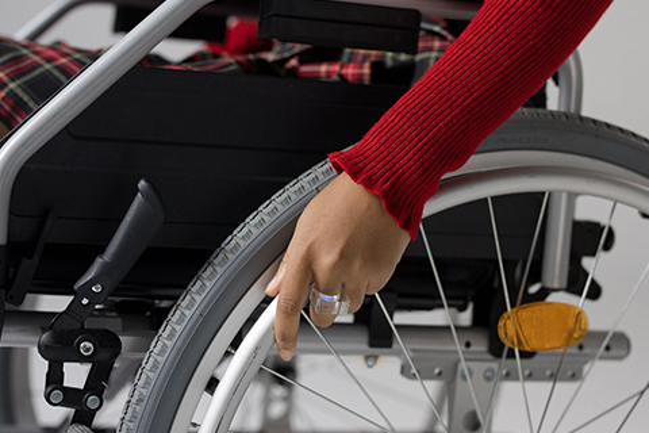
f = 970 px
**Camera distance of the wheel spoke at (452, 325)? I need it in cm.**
81.7

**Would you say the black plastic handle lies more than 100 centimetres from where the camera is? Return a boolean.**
false

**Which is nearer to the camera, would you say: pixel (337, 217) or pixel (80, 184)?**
pixel (337, 217)

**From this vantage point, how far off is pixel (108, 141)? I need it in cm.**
77.5

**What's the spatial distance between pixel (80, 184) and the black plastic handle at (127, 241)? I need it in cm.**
7.5

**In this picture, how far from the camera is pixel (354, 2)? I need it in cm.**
77.6

